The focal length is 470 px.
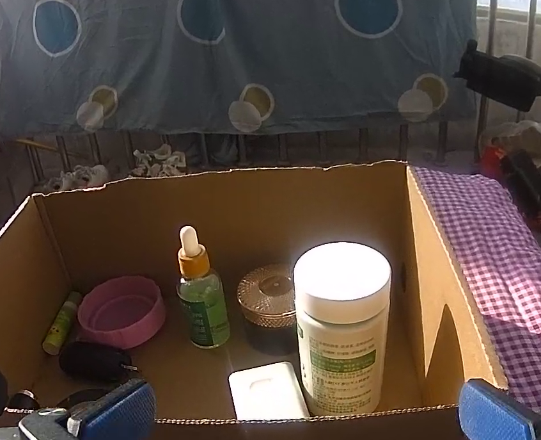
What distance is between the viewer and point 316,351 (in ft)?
0.783

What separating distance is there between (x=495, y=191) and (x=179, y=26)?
1.193 meters

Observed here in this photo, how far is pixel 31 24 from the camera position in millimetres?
1395

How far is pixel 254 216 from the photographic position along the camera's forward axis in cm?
34.7

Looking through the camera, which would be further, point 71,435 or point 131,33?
point 131,33

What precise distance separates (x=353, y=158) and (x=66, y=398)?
4.698 ft

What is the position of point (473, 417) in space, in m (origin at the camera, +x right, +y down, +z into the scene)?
(0.048, 0.046, 0.098)

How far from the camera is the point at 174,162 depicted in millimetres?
1452

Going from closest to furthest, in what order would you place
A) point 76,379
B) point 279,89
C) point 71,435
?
point 71,435 < point 76,379 < point 279,89

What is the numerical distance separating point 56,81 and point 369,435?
165.0cm

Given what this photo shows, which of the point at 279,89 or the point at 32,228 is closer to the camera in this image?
the point at 32,228

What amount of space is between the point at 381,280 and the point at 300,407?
0.088 metres

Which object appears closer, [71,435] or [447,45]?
[71,435]

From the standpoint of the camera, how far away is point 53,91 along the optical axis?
4.975ft

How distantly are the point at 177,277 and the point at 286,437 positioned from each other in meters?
0.229

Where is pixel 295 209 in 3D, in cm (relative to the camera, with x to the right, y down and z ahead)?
(1.8, -0.8, 34.2)

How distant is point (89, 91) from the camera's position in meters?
1.515

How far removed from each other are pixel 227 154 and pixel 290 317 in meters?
1.382

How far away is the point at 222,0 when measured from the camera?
1.346m

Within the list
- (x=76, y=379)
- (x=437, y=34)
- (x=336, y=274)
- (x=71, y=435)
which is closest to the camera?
(x=71, y=435)

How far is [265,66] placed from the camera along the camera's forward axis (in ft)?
4.748

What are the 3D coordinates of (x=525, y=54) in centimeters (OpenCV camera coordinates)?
(82.5, -57.0, 135.9)

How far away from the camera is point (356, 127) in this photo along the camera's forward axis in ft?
5.007
